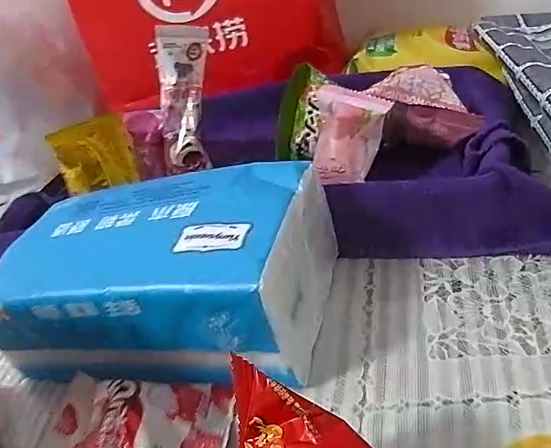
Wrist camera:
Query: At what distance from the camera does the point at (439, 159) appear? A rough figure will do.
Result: 11 in.
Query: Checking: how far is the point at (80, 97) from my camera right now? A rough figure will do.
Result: 19 in.
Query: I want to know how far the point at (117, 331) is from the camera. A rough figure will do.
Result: 7 in.
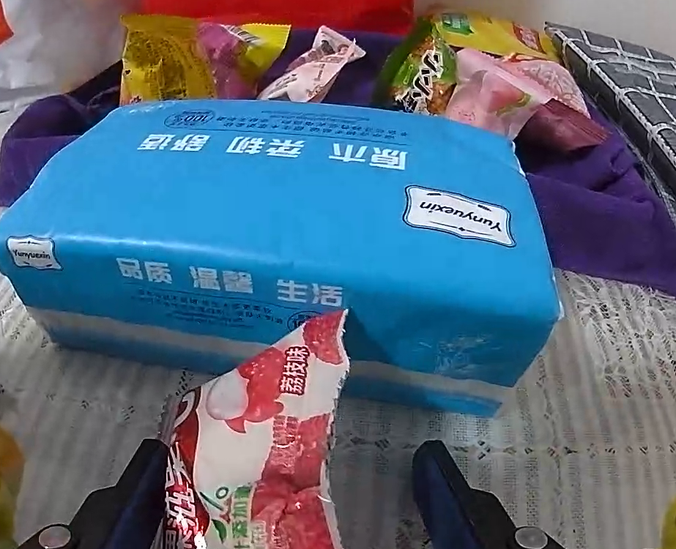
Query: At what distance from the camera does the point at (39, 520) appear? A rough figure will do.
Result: 4 in.
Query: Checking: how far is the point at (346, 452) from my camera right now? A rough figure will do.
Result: 5 in.
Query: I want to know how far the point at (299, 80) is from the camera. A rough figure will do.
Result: 9 in.
